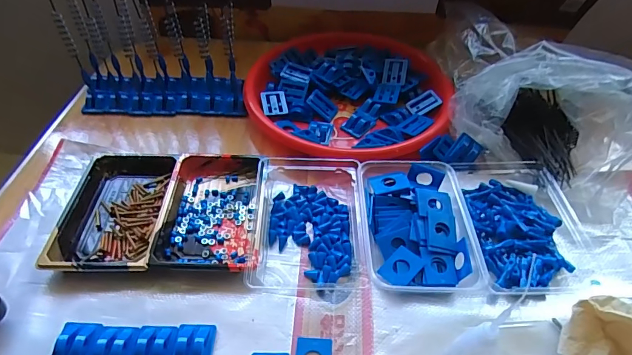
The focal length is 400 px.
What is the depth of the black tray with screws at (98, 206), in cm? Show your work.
Opposite edges: (36, 266), (176, 157)
Physical size ≈ 19.9 cm
Size in the image = √((176 − 36)² + (266 − 157)²) = 177 px
Distance from the camera = focal length × physical size ÷ size in the image = 400 × 19.9 ÷ 177 = 45.0 cm
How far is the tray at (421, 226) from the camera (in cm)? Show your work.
Opposite edges: (423, 161), (423, 292)
Physical size ≈ 14.3 cm
Size in the image = 292 − 161 = 131 px
Distance from the camera = focal length × physical size ÷ size in the image = 400 × 14.3 ÷ 131 = 43.7 cm
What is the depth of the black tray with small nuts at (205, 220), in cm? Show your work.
Opposite edges: (205, 155), (205, 268)
Physical size ≈ 12.7 cm
Size in the image = 268 − 155 = 113 px
Distance from the camera = focal length × physical size ÷ size in the image = 400 × 12.7 ÷ 113 = 45.0 cm
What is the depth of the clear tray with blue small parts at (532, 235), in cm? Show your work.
Opposite edges: (453, 165), (591, 284)
Physical size ≈ 20.3 cm
Size in the image = √((591 − 453)² + (284 − 165)²) = 182 px
Distance from the camera = focal length × physical size ÷ size in the image = 400 × 20.3 ÷ 182 = 44.6 cm
